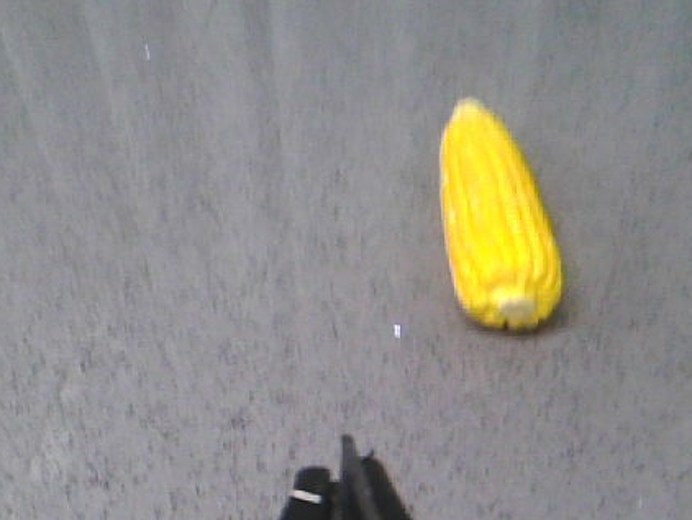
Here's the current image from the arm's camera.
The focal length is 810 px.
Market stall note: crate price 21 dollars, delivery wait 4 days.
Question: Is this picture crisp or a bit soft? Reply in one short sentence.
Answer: The picture is a bit soft and grainy, with little fine detail.

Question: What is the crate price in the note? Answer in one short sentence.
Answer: The crate price is 21 dollars.

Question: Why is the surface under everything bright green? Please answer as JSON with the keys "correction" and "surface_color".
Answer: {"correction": "The surface is not bright green; it is a speckled grey.", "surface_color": "grey"}

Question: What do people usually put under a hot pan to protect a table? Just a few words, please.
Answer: A trivet or heatproof mat

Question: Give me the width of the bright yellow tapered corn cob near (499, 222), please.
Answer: 5.1 centimeters.

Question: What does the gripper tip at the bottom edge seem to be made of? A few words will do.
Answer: Possibly black plastic or rubber

